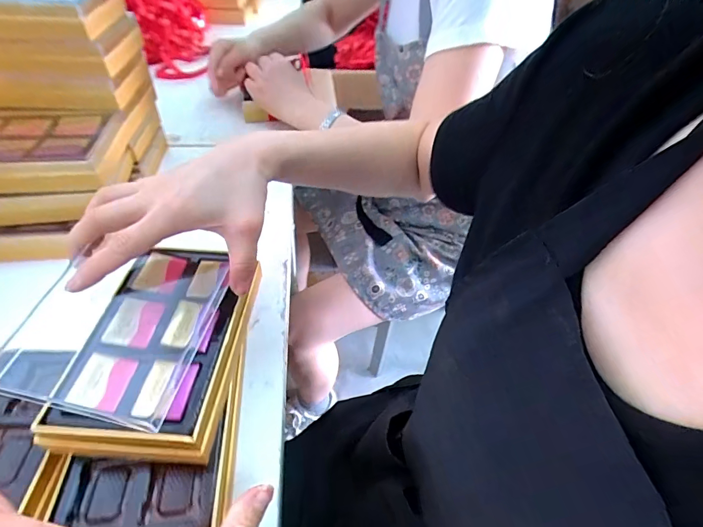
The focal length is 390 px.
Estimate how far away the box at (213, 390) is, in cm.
29.3
